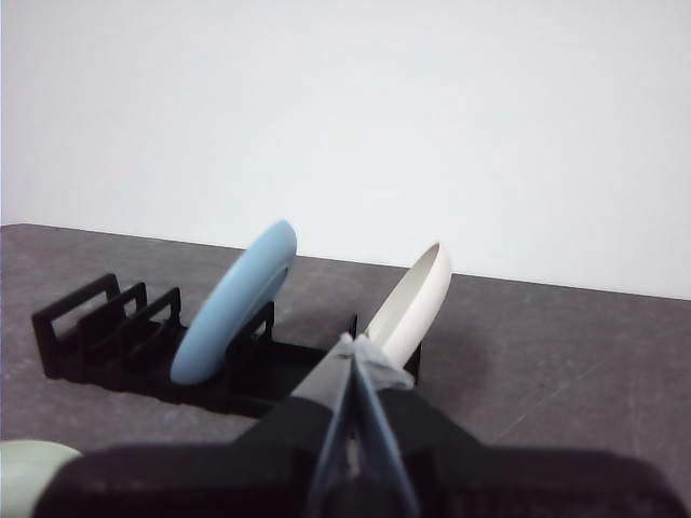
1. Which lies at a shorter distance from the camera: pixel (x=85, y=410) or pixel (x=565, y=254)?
pixel (x=85, y=410)
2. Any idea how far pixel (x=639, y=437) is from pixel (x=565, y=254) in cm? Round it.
about 36 centimetres
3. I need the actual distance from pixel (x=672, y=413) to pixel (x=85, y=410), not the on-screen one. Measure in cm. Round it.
about 61 centimetres
